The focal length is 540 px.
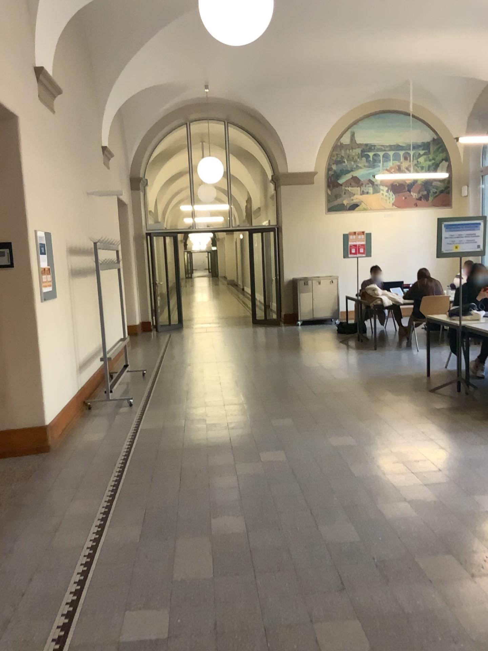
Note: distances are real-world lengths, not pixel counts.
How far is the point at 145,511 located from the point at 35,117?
11.7ft

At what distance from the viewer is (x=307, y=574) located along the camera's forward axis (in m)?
2.58

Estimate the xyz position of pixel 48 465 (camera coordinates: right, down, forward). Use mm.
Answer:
(-1468, 1109, 4090)

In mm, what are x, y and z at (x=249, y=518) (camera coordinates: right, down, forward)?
(36, 1161, 3143)

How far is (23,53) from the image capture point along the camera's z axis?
14.2 feet

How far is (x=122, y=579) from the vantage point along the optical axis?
2.61 metres

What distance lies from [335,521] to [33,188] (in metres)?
3.63

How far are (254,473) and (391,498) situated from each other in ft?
3.14

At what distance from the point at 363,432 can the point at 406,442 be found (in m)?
0.39

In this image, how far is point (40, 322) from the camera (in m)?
4.58

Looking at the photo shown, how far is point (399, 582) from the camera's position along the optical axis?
98.1 inches

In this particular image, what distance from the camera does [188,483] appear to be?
367 cm

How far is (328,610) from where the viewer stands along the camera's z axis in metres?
2.33

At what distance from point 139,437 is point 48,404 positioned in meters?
0.88

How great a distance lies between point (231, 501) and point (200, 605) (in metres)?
1.00

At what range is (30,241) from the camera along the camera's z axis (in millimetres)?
4465

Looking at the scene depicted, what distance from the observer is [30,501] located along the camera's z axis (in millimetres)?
3508

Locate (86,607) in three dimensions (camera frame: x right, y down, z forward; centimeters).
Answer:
(-70, 129, 242)
